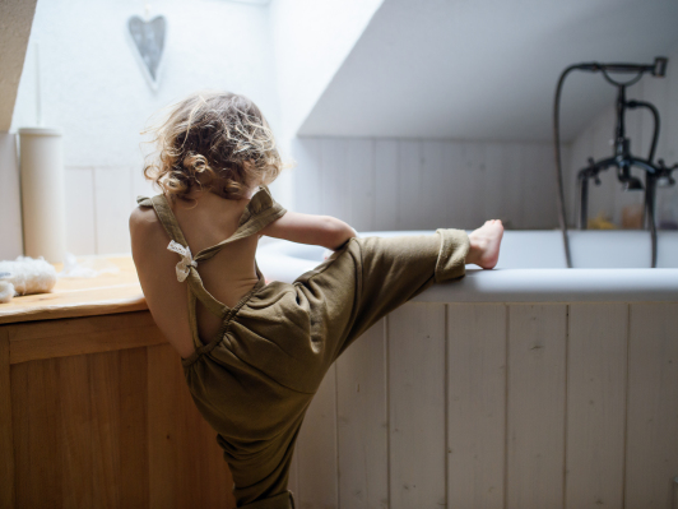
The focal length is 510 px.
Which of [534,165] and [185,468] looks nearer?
[185,468]

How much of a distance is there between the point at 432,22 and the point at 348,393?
99 centimetres

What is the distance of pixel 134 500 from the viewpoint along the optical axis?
34.7 inches

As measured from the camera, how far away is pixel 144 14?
5.10ft

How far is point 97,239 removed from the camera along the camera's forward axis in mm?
1572

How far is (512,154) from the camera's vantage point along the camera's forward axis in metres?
1.97

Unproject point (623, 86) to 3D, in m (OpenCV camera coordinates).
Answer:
(0.77, -0.45, 1.36)

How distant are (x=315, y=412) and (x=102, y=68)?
1245mm

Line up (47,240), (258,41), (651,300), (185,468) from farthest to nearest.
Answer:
(258,41) > (47,240) > (185,468) > (651,300)

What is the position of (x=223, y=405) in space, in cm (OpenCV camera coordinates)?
(-16, 21, 73)

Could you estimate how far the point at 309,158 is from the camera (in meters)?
1.72

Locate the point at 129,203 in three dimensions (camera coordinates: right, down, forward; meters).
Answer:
(-0.65, -0.16, 1.60)

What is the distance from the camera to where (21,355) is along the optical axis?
0.79 meters

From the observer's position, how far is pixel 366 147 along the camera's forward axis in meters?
1.79

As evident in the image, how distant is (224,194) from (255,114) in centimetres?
13

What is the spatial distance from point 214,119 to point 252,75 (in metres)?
1.07

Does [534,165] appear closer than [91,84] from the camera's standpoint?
No

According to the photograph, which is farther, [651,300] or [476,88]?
[476,88]

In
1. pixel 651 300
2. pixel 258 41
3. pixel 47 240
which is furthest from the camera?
pixel 258 41

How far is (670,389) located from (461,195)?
1.23 meters

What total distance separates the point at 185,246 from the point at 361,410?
0.38m

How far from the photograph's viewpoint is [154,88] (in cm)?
159

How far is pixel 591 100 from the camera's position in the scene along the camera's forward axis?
5.75 ft
